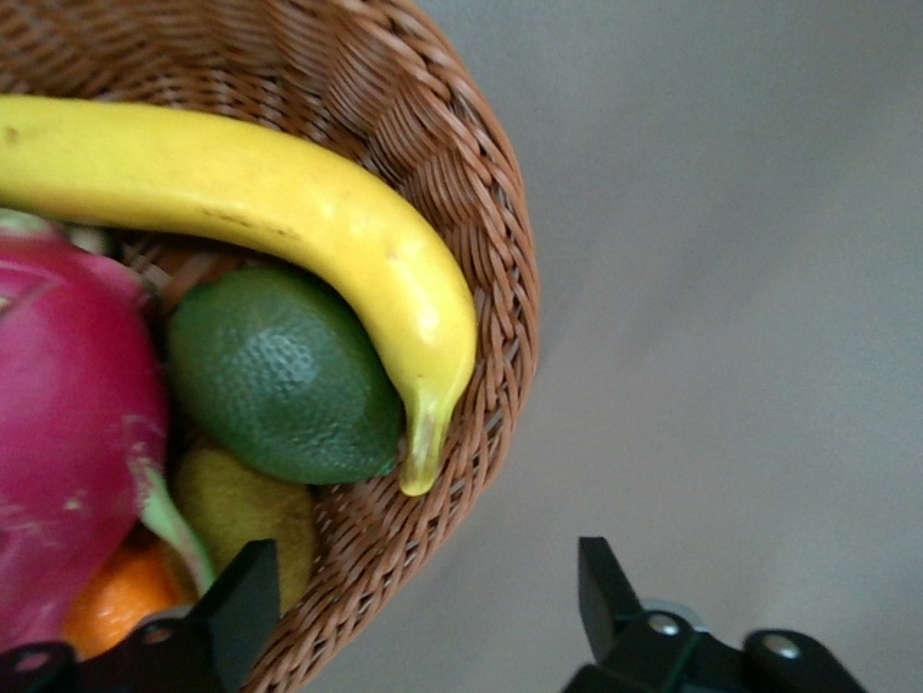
In reality, the green fruit at 277,371 is 5.5 centimeters wide.
The range from the camera to the green fruit at 277,371 is 15.8 centimeters.
The estimated depth of the banana from the camera is 15.4 centimeters.
